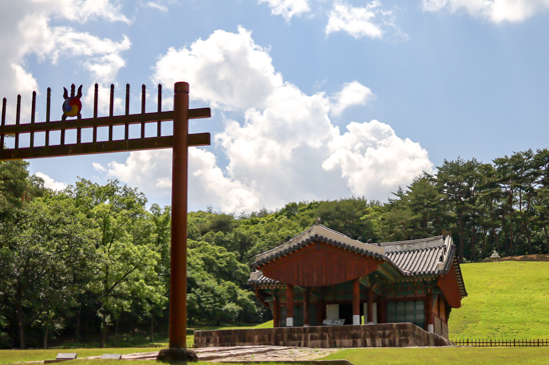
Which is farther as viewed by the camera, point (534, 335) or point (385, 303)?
point (534, 335)

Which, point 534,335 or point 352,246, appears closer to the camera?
point 352,246

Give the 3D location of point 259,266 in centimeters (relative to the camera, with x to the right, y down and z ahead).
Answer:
(-66, 381, 2824)

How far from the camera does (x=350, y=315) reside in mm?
29802

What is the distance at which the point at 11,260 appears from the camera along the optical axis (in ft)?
113

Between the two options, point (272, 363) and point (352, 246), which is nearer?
point (272, 363)

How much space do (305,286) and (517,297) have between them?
35923 millimetres

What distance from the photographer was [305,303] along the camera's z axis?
28.7 meters

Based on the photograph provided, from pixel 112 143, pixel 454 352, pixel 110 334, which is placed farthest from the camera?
pixel 110 334

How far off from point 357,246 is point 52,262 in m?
19.1

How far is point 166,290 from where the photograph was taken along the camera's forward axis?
156 feet

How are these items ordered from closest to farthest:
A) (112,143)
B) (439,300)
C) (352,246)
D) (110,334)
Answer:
(112,143) < (352,246) < (439,300) < (110,334)

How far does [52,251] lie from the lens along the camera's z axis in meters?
36.5

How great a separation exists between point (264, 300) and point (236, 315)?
3065 cm

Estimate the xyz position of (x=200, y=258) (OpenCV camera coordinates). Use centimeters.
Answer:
(-739, 764, 6257)

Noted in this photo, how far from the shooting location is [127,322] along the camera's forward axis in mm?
54999

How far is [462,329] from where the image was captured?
159ft

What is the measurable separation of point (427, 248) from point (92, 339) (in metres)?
30.8

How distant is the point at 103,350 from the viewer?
1884cm

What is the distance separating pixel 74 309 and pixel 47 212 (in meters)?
10.2

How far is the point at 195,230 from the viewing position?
245ft

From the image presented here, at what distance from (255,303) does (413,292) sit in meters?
36.0

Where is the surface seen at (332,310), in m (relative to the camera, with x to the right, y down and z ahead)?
(2.73, 6.09, 29.70)
